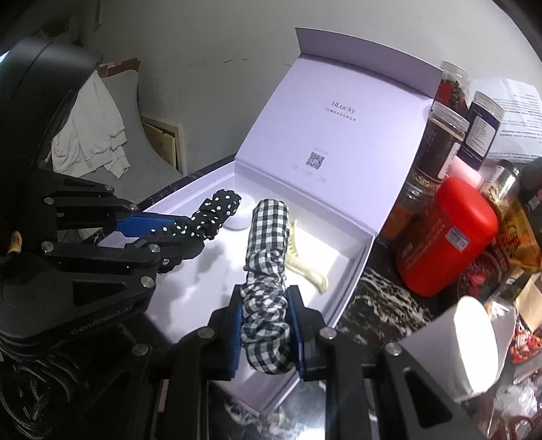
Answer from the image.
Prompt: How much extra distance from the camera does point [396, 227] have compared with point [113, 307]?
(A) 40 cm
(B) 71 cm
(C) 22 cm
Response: C

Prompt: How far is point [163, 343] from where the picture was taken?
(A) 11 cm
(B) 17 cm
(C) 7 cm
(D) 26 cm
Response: B

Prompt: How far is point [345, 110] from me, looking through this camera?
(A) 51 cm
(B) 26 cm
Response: B

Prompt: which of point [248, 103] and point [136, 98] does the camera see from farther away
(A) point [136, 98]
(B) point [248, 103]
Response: A

